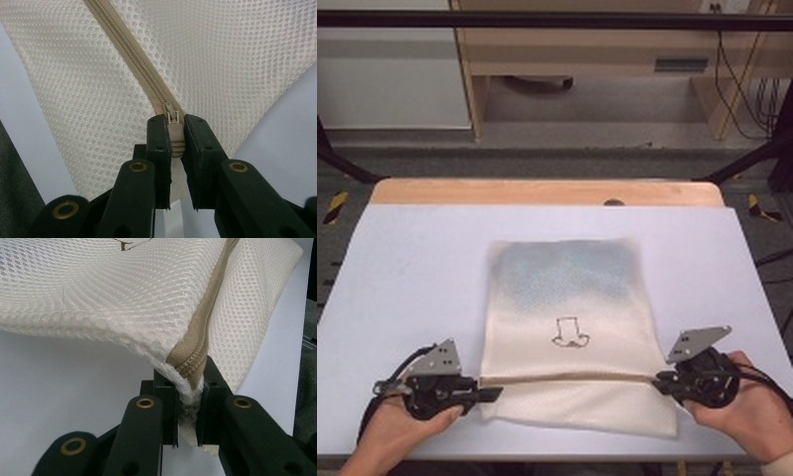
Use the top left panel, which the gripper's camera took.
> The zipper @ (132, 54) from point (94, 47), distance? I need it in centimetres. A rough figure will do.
2 cm.
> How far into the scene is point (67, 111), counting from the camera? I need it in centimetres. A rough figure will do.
13 cm.
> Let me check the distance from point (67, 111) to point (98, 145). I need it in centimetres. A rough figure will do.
3 cm.
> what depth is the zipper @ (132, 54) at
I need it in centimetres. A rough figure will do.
11 cm.
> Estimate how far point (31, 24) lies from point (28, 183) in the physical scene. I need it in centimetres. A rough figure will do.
14 cm.
